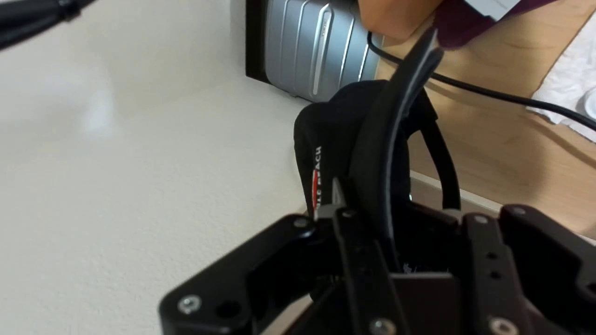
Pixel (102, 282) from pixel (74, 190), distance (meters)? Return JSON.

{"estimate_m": 0.270}

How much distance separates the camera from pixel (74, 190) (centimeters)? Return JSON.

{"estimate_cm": 72.4}

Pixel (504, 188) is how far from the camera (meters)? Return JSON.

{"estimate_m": 0.395}

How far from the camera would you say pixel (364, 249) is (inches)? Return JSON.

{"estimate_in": 3.9}

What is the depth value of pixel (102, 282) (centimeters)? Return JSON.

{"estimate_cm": 55.3}

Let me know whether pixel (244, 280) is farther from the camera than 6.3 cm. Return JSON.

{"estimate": true}

